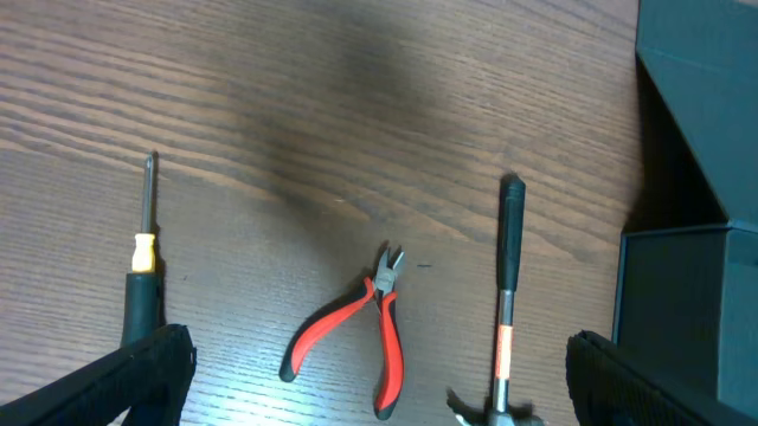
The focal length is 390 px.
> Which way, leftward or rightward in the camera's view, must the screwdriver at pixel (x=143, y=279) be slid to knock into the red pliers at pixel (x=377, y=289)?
Rightward
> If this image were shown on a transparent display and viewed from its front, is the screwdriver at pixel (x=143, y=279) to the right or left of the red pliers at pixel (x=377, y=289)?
Left
